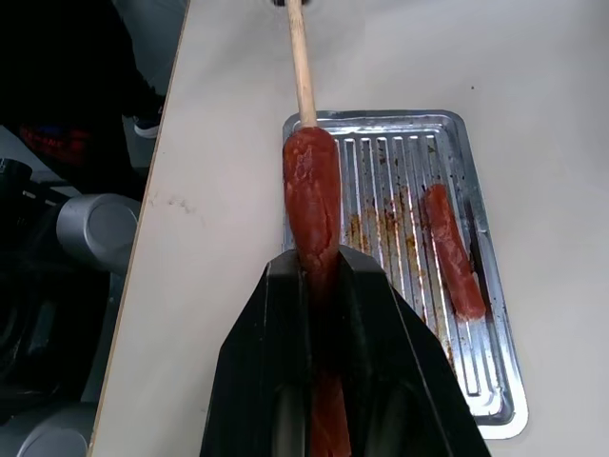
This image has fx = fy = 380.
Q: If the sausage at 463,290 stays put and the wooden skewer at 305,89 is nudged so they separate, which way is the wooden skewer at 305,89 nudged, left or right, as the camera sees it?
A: left
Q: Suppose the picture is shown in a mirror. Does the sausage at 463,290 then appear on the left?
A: yes
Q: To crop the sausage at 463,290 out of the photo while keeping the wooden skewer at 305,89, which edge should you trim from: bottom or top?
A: bottom
